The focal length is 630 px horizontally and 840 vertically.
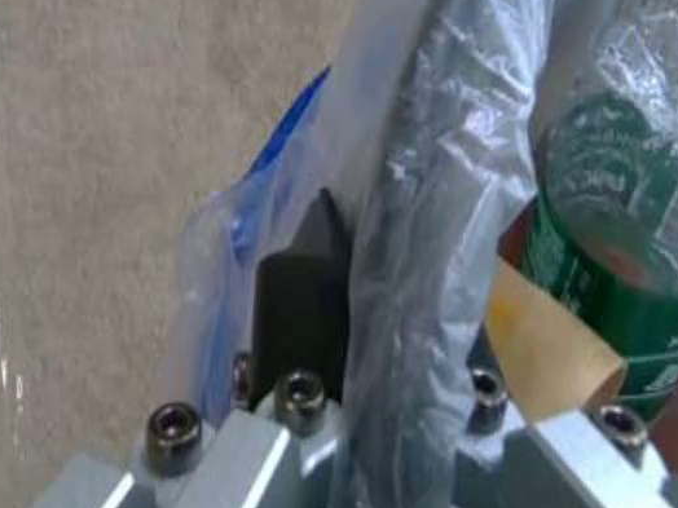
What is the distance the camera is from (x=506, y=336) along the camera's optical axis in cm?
14.7

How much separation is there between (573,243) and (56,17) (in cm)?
46.1

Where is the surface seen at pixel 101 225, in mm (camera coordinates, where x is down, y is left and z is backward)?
(-16, 179, -469)

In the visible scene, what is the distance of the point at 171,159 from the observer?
51.9cm

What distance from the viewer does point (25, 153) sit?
0.450 metres

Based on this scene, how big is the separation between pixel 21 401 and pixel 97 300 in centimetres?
7.5

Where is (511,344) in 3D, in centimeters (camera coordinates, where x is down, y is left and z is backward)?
(1.5, -3.9, -14.6)

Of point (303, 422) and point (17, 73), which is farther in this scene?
point (17, 73)

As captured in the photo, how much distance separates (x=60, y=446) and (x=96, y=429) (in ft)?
0.084

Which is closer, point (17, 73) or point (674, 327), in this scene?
point (674, 327)

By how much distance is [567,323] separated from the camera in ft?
0.483

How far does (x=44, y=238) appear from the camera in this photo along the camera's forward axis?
0.443 meters

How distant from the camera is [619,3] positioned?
0.148 meters

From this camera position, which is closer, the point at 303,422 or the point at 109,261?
the point at 303,422

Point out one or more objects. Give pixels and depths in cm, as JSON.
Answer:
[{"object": "green-labelled bottle", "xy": [647, 219], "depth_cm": 14.7}]

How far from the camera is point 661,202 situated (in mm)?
145

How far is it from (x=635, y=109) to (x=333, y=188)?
2.82 inches

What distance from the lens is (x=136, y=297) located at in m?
0.472
